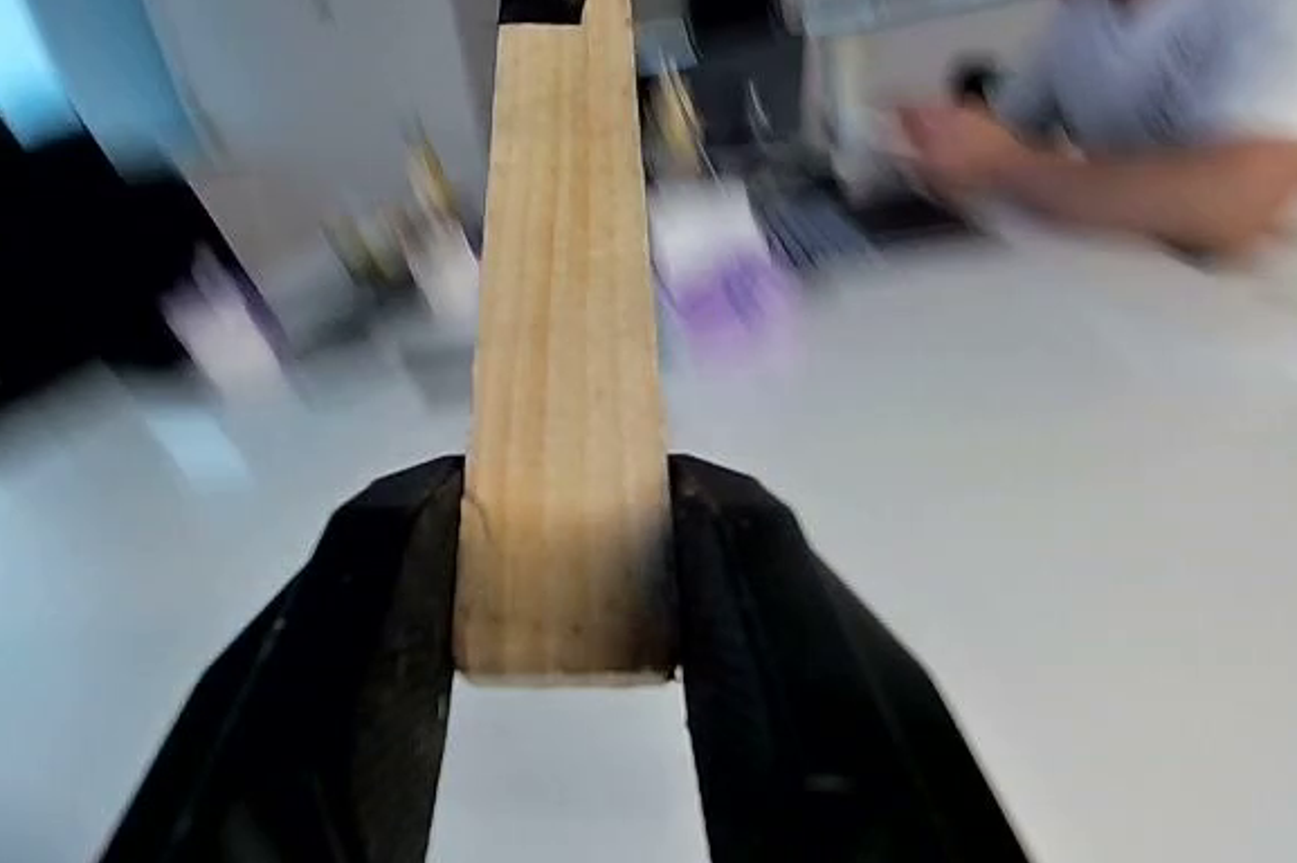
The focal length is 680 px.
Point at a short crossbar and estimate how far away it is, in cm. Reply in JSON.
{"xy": [563, 261], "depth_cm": 11.4}
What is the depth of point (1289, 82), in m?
0.54
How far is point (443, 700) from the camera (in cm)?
8.3
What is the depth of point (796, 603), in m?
0.06
